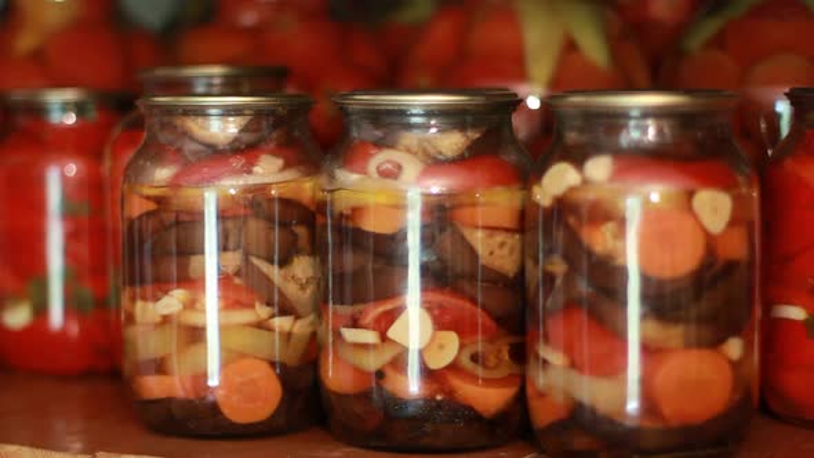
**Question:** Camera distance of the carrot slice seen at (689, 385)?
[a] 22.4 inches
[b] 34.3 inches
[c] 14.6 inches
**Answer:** b

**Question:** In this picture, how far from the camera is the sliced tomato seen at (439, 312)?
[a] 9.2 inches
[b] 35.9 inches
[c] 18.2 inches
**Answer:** b

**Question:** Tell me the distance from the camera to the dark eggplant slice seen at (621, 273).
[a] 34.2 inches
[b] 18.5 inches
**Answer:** a

